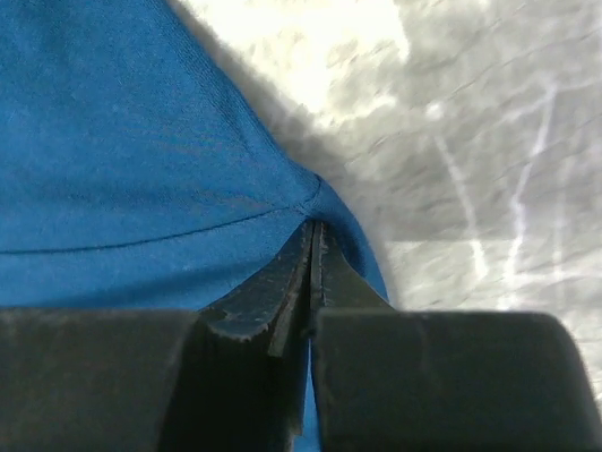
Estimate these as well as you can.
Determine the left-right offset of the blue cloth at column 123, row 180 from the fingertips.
Maybe 6.1 centimeters left.
